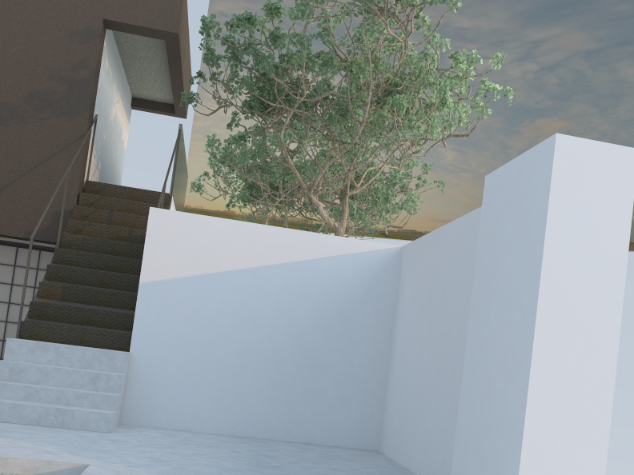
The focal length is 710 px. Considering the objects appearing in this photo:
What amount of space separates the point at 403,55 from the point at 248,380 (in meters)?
4.43

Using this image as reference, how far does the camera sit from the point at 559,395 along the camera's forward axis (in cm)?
359

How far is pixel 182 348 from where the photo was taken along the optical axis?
725 cm

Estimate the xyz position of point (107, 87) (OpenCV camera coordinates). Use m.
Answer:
(-3.05, -2.16, 10.73)

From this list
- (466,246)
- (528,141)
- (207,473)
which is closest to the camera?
(207,473)

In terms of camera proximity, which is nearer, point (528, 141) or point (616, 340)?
point (616, 340)

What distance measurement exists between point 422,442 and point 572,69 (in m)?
17.1

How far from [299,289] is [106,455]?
2.97 metres

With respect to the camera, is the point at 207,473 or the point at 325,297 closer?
the point at 207,473

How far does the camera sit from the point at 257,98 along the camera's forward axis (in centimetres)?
981

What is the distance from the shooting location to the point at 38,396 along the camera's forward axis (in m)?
6.45

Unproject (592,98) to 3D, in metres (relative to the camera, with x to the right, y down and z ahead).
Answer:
(7.66, -3.83, 20.06)

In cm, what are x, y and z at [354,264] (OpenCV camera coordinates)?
(40, 29, 766)

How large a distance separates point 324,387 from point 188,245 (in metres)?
2.07

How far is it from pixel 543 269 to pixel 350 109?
5.98 m

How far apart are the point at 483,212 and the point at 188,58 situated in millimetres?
8622

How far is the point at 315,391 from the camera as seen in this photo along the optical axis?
7391 mm

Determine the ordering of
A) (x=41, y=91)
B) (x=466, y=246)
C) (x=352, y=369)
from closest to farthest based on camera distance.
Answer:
(x=466, y=246), (x=352, y=369), (x=41, y=91)

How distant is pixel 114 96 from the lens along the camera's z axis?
37.5 ft

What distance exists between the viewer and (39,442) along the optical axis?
17.5ft

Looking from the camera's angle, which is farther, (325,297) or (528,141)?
(528,141)

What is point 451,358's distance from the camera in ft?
18.5

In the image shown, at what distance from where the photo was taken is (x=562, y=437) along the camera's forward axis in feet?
11.7
